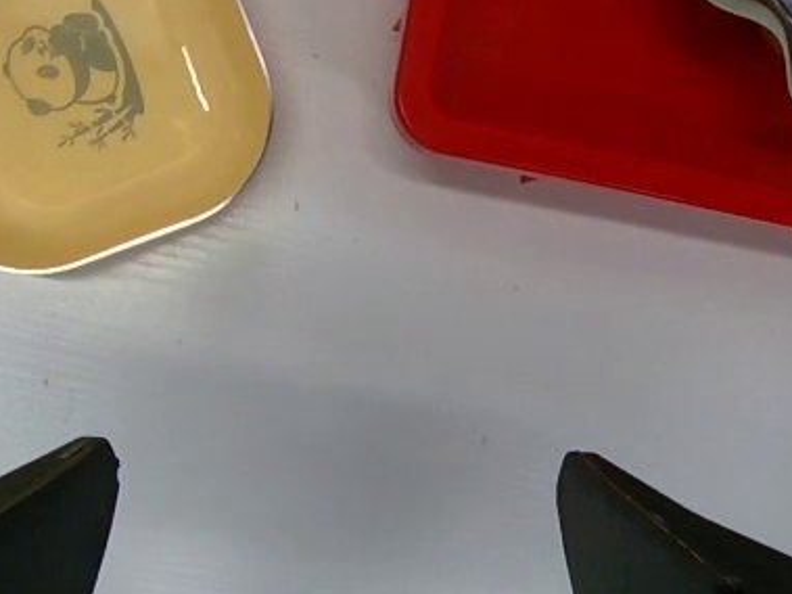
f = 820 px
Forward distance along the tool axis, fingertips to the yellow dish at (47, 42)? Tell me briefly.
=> About 9.1 inches along the axis.
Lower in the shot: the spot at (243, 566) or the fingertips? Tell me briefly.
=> In the shot, the spot at (243, 566) appears lower than the fingertips.
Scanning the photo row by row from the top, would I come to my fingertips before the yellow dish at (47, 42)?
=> No.
